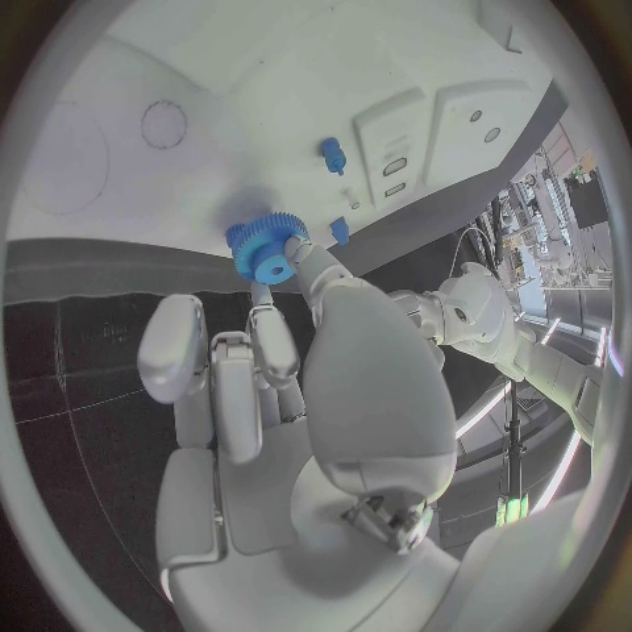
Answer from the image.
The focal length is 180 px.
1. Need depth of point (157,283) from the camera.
Estimated at 16.5 cm.
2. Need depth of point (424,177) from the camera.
Estimated at 15.3 cm.
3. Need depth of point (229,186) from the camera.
Estimated at 10.4 cm.
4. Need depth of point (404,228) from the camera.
Estimated at 31.3 cm.
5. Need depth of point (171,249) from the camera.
Estimated at 13.6 cm.
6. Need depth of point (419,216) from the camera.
Estimated at 27.1 cm.
